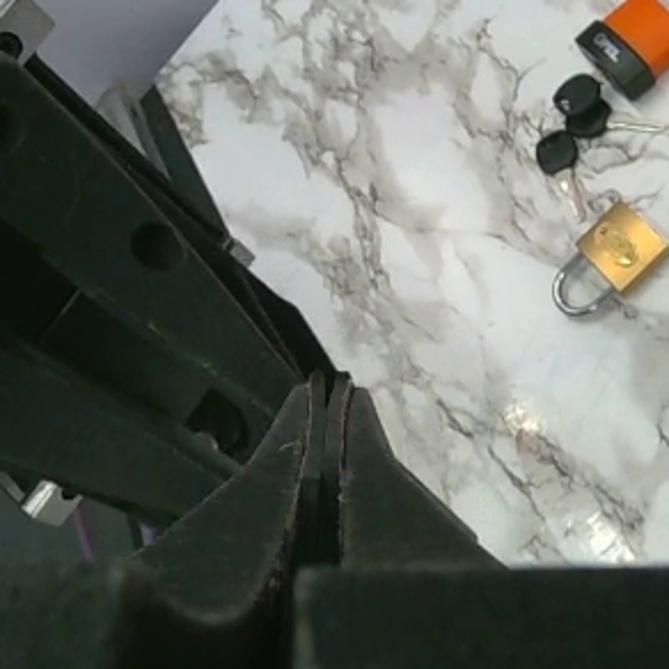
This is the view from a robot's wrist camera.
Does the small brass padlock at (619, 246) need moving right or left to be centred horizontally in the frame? left
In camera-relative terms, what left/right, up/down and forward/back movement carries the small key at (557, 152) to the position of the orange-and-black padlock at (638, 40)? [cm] right: 3.4, then up: 5.1, then back: 2.9
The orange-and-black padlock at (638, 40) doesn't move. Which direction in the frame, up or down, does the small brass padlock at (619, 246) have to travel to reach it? up
